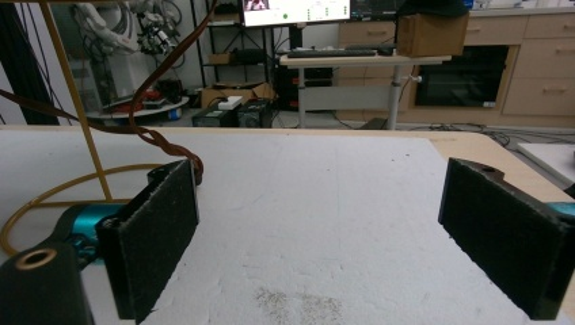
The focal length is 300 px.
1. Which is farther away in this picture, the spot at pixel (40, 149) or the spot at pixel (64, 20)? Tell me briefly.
The spot at pixel (64, 20) is the more distant one.
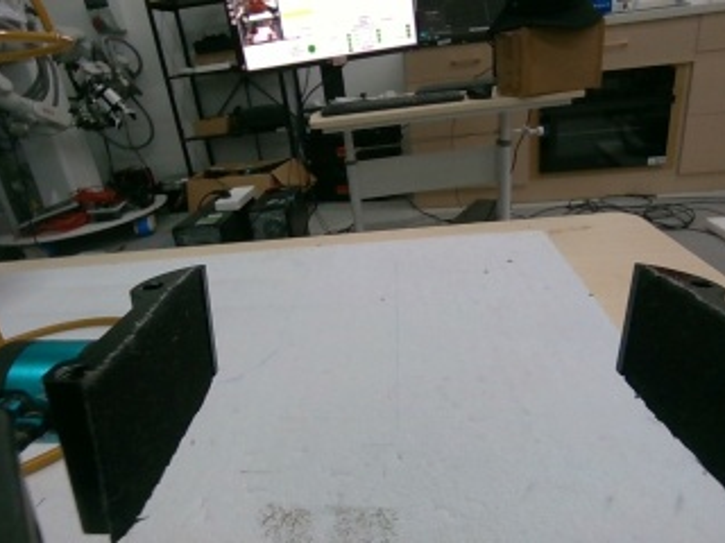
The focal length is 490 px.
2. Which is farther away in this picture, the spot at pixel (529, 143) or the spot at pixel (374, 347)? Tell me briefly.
The spot at pixel (529, 143) is the more distant one.
